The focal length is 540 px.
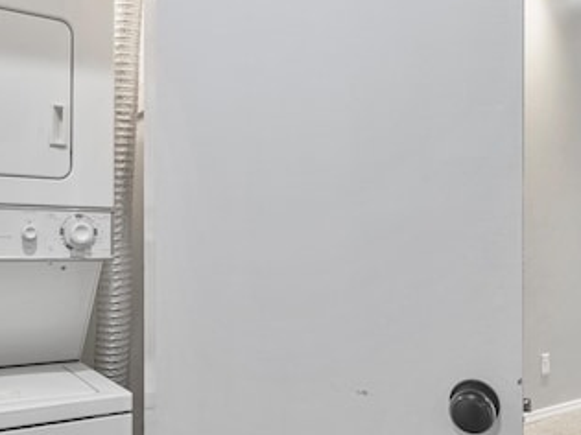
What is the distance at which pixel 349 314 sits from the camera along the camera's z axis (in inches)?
36.7

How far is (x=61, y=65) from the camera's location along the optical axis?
133cm

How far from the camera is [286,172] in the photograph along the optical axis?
943mm

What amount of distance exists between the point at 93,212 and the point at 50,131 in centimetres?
23

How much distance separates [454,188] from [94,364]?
3.92ft

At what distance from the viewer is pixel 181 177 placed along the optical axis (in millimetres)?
949

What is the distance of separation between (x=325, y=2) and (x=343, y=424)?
72cm

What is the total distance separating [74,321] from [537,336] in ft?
9.19

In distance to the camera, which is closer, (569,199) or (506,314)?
(506,314)

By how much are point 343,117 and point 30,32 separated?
860mm

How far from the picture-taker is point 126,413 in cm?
115

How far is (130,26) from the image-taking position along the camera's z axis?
1552 mm

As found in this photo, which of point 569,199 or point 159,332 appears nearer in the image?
point 159,332

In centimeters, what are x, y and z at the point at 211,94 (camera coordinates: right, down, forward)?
(-14, -21, 95)

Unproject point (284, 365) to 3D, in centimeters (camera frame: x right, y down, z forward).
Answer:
(-1, 26, 93)

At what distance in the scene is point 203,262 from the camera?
3.09 feet

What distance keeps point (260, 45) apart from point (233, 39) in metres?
0.05

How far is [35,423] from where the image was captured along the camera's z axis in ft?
3.41

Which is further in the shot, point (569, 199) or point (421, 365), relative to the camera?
point (569, 199)

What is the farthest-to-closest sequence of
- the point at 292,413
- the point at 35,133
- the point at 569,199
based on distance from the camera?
the point at 569,199, the point at 35,133, the point at 292,413

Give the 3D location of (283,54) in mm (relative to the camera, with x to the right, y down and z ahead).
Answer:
(-18, -279, 952)

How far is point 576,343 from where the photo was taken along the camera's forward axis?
11.8 feet

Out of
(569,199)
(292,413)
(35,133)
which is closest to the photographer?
(292,413)
